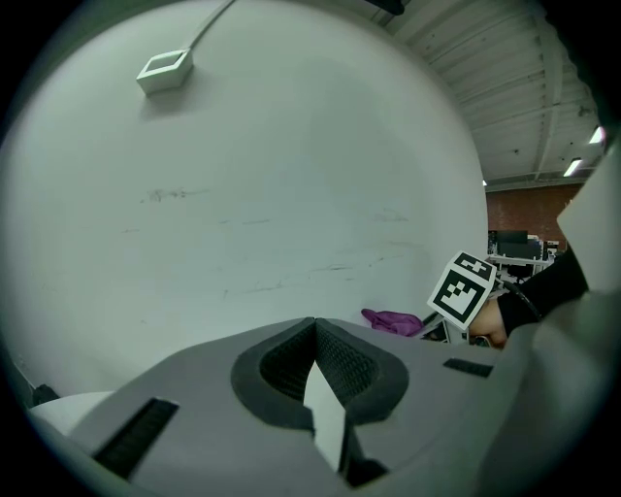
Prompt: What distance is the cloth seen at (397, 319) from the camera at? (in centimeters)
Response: The camera is 24.4 cm from the cloth seen at (397, 319).

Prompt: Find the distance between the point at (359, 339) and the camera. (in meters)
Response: The camera is 0.074 m from the point at (359, 339).

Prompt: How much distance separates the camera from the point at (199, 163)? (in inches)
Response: Depth: 6.5 in.

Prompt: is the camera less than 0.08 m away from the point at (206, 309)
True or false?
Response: false

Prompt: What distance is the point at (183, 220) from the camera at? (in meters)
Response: About 0.164 m from the camera.

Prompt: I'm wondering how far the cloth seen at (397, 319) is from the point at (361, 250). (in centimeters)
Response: It's about 15.5 cm.

